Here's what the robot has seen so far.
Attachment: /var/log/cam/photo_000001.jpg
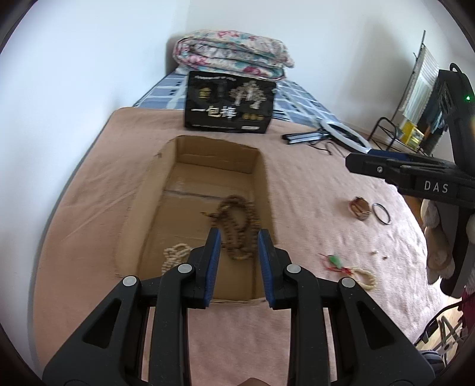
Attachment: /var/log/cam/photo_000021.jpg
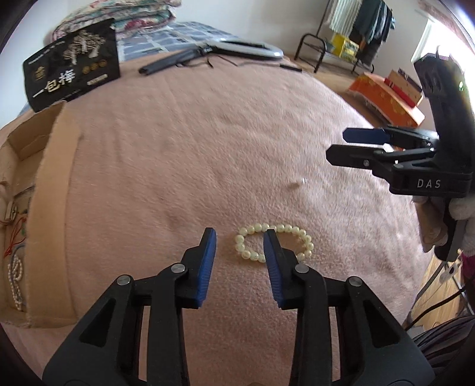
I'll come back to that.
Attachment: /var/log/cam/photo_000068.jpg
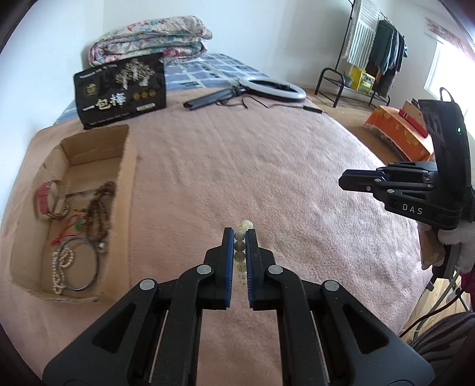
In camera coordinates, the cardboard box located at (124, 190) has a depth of 19 cm.
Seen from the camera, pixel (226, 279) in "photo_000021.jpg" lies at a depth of 13 cm.
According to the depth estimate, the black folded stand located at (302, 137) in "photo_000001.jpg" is 51 cm from the camera.
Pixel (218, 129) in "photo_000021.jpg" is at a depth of 22 cm.
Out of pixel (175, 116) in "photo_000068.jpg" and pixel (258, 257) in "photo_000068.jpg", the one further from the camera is pixel (175, 116) in "photo_000068.jpg".
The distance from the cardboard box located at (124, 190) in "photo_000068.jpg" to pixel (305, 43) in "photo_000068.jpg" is 216 cm.
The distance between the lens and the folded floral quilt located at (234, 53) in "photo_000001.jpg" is 87 cm.
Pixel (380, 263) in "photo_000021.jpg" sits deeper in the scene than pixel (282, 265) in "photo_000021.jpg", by 8 cm.
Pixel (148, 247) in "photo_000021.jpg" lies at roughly 13 cm from the camera.
